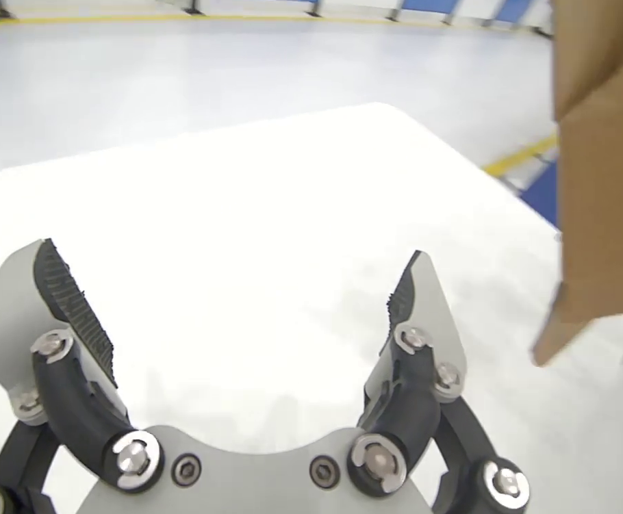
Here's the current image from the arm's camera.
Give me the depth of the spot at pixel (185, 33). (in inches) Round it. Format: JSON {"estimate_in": 99}
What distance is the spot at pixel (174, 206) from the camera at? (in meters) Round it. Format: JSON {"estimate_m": 0.37}
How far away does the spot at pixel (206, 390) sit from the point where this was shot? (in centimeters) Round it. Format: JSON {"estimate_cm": 27}
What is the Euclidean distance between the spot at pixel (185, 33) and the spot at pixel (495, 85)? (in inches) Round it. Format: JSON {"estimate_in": 120}
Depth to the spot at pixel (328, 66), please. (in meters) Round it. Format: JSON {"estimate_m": 2.77}
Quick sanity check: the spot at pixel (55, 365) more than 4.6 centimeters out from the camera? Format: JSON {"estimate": true}
